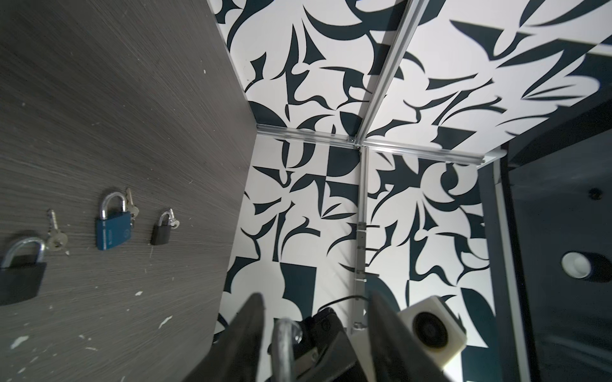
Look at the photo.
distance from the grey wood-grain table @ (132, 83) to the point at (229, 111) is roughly 12 inches
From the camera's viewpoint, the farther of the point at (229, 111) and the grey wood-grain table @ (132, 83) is the point at (229, 111).
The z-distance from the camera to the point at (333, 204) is 33 inches.
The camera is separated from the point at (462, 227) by 32 inches.
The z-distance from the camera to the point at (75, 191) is 9 inches.
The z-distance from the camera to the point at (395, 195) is 33 inches.
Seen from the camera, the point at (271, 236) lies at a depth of 31 inches.
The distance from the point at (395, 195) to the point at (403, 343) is 33 inches.
